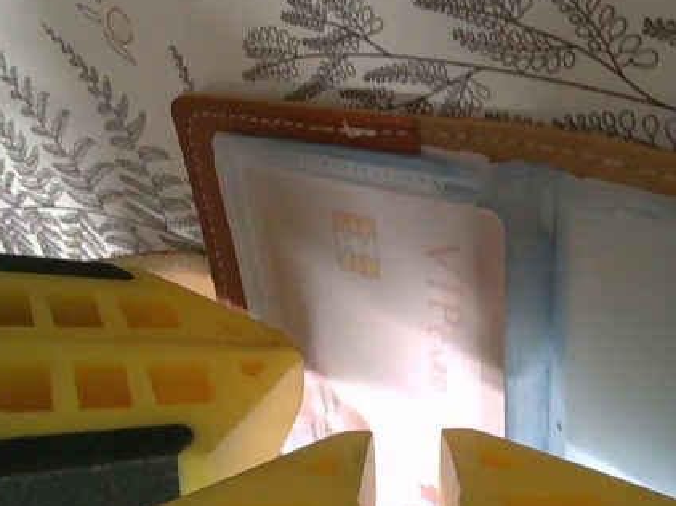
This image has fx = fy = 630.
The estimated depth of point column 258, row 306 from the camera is 14.0 cm.
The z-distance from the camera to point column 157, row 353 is 10.7 cm.
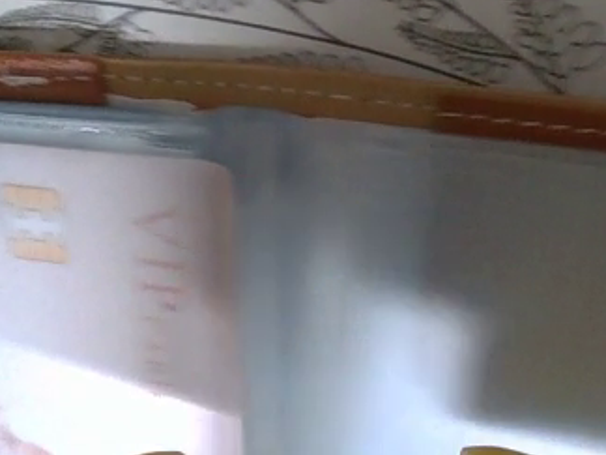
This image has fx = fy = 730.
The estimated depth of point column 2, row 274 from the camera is 11.5 cm.
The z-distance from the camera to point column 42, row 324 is 11.8 cm.
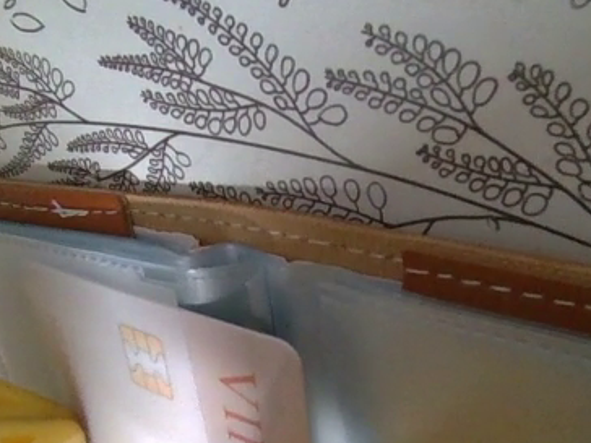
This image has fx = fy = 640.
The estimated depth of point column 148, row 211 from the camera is 9.2 cm.
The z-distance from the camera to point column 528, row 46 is 6.2 cm.
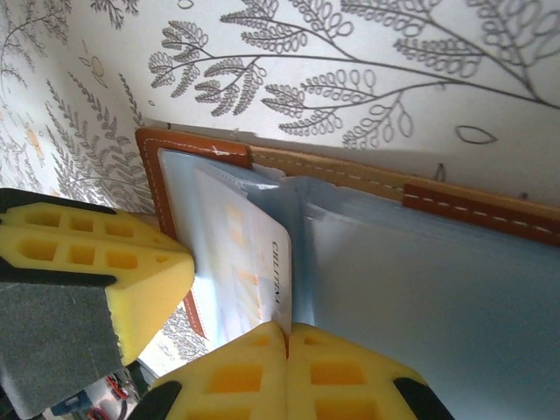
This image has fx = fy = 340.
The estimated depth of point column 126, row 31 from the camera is 11.0 cm.
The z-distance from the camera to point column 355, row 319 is 9.0 cm.
